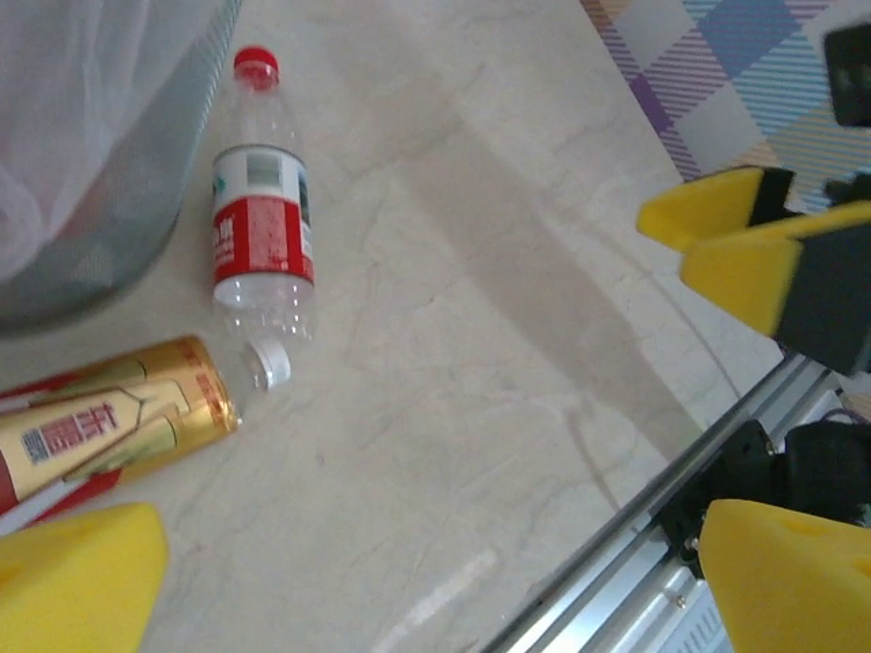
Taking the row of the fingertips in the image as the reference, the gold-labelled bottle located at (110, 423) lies above it.
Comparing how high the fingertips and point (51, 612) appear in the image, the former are higher.
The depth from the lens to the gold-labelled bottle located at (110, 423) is 25.3 cm.
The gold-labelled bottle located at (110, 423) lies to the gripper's left.
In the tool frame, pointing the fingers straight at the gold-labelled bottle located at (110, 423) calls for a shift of 15.2 cm left and 8.0 cm down.
